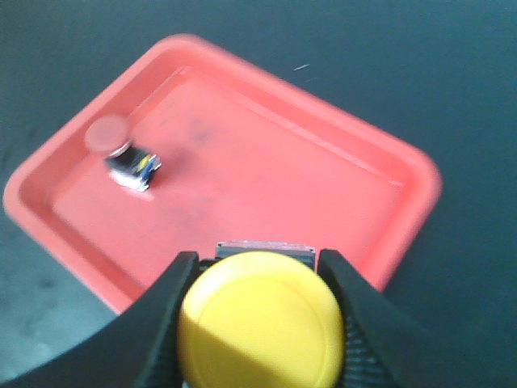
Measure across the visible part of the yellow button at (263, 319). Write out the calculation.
True span ≈ 3.8 cm
Endpoints: (179, 319), (342, 319)
Apparent span = 342 - 179 = 163 px
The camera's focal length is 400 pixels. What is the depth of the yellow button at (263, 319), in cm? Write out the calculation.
Depth = focal length * true span / apparent span = 400 * 3.8 / 163 = 9.3 cm
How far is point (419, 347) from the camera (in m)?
0.071
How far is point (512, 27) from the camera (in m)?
0.472
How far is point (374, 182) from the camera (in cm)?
38.5
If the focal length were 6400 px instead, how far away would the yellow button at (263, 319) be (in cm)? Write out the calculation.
Depth = focal length * true span / apparent span = 6400 * 3.8 / 163 = 149.2 cm
